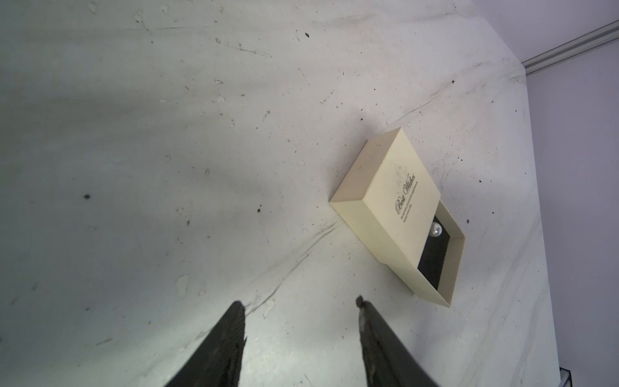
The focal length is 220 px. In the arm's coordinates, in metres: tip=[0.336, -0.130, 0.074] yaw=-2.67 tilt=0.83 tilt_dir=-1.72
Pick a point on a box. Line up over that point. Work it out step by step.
Box: at (385, 199)
Spot straight below the gripper: (258, 286)
Gap right in the picture ≈ 0.083 m
Gap up in the picture ≈ 0.054 m
Picture right, in the arm's axes = (cos(yaw), sin(yaw)) = (cos(-2.67), sin(-2.67)) = (-0.891, -0.454)
Picture up, in the arm's axes = (-sin(yaw), cos(yaw)) = (0.454, -0.891)
Move = gap right · picture right + gap up · picture up = 0.083 · (-0.891, -0.454) + 0.054 · (0.454, -0.891) = (-0.049, -0.086) m
New position = tip + move = (0.336, -0.130) + (-0.049, -0.086) = (0.287, -0.216) m
Distance to move = √((-0.049)² + (-0.086)²) = 0.099 m
Lined up to begin with (within 0.02 m)? 0.099 ≥ 0.02, so no
